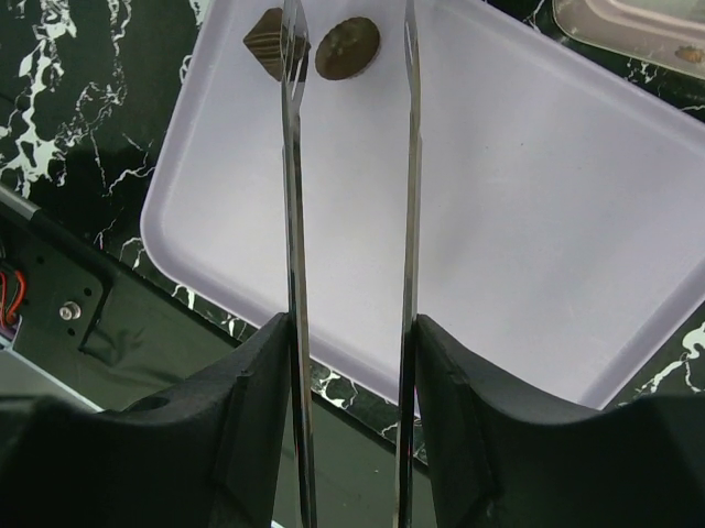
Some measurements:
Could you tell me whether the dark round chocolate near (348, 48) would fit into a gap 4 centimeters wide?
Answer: Yes
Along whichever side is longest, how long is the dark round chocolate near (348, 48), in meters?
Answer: 0.036 meters
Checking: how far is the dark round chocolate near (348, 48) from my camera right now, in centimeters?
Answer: 21.2 centimeters
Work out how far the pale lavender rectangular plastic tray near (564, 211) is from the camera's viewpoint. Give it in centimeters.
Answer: 23.7 centimeters
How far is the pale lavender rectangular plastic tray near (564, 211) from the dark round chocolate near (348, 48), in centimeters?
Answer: 14.4 centimeters
